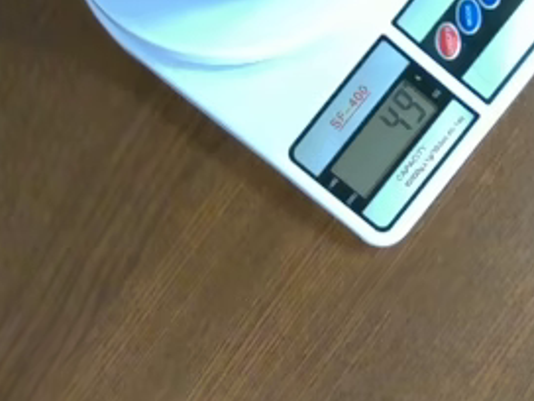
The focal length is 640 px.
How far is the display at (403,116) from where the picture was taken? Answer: Roughly 0.279 m
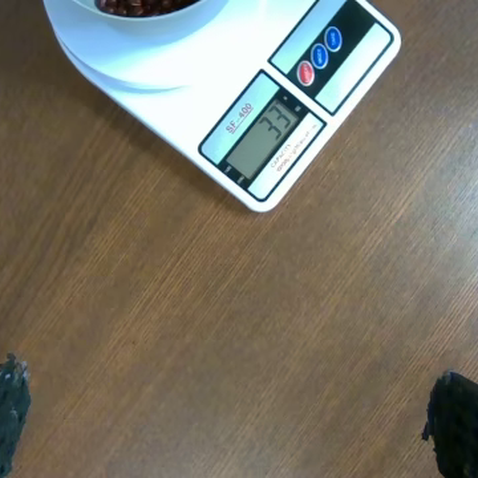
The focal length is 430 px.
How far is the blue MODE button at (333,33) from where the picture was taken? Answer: Roughly 0.280 m
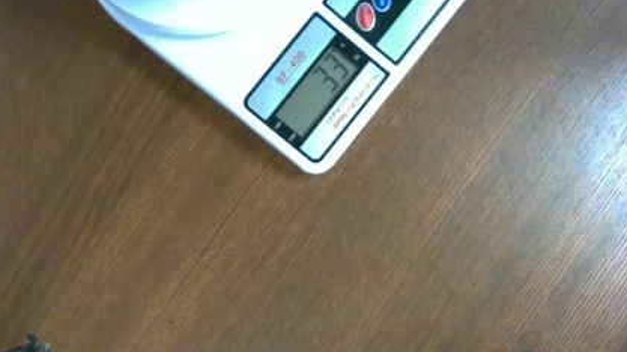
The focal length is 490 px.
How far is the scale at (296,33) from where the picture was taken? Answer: Roughly 0.278 m
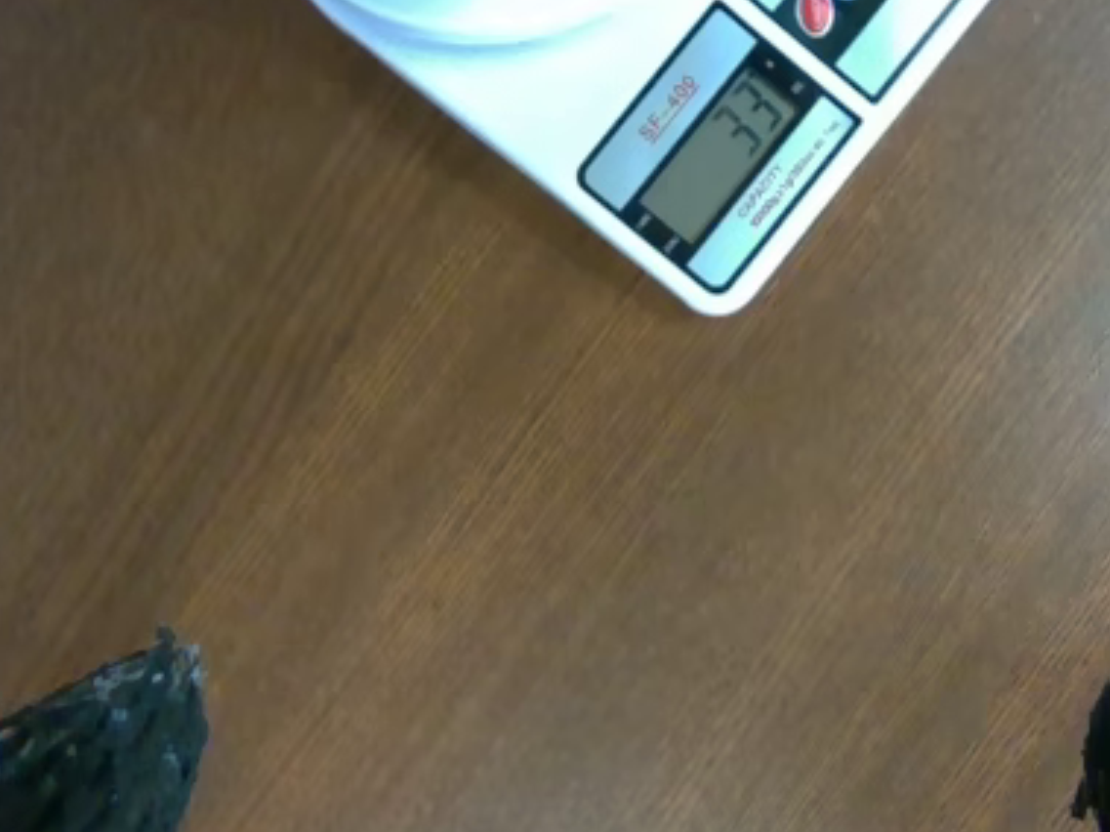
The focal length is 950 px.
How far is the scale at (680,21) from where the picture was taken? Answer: Roughly 0.277 m
